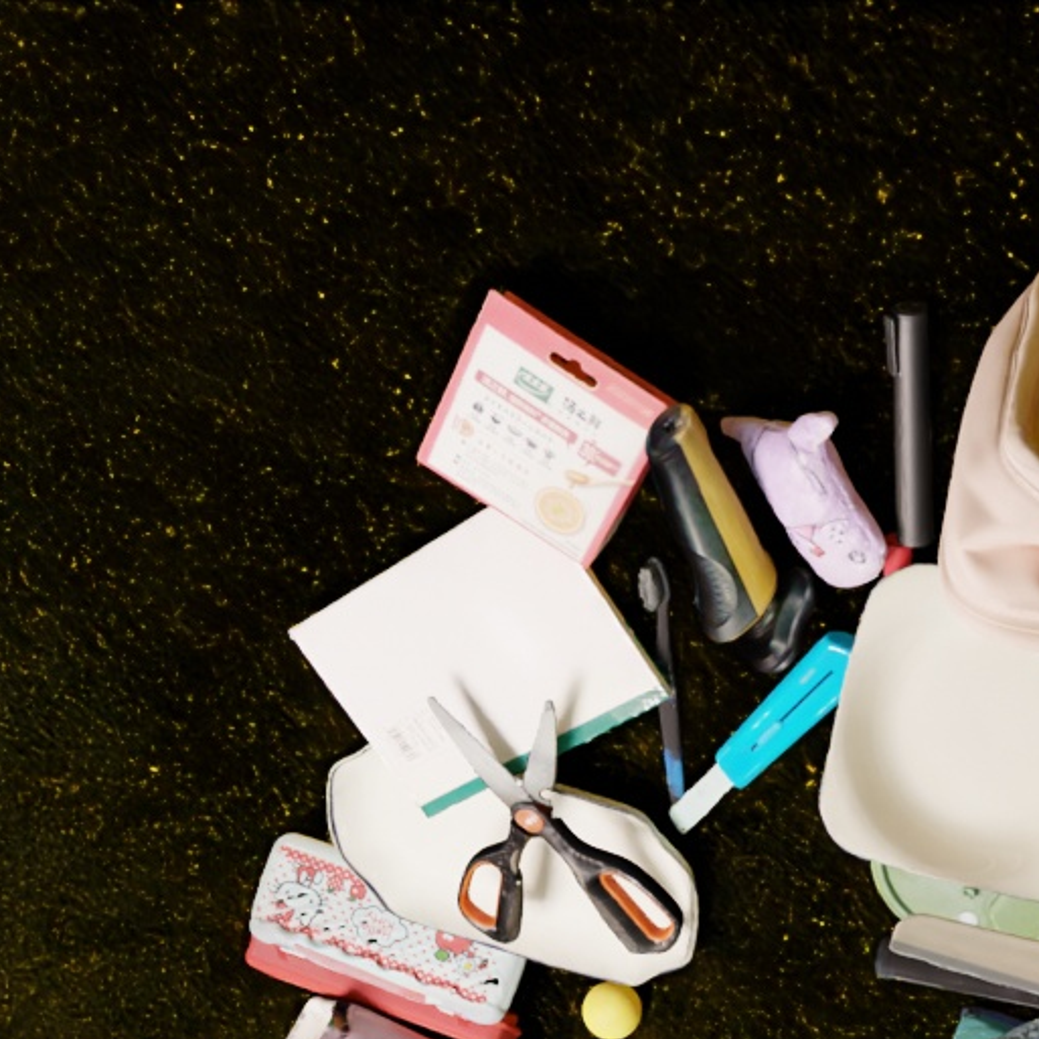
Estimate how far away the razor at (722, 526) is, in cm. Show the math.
Edges: (647, 436), (797, 654)
True size across the line of sight: about 14.0 cm
Size in pixels = sqrt((797 - 647)^2 + (654 - 436)^2) = 265 px
Focal length: about 1860 px
Depth = focal length * true size / size in pixels = 1860 * 14.0 / 265 = 98.3 cm
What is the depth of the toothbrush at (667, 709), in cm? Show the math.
Edges: (649, 559), (683, 794)
True size across the line of sight: about 14.2 cm
Size in pixels = sqrt((683 - 649)^2 + (794 - 559)^2) = 237 px
Depth = focal length * true size / size in pixels = 1860 * 14.2 / 237 = 111.4 cm
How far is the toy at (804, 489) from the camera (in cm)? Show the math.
Edges: (747, 416), (855, 588)
True size across the line of sight: about 10.6 cm
Size in pixels = sqrt((855 - 747)^2 + (588 - 416)^2) = 203 px
Depth = focal length * true size / size in pixels = 1860 * 10.6 / 203 = 97.1 cm
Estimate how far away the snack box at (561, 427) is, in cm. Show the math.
Edges: (455, 366), (640, 482)
True size across the line of sight: about 11.7 cm
Size in pixels = sqrt((640 - 455)^2 + (482 - 366)^2) = 218 px
Depth = focal length * true size / size in pixels = 1860 * 11.7 / 218 = 99.8 cm
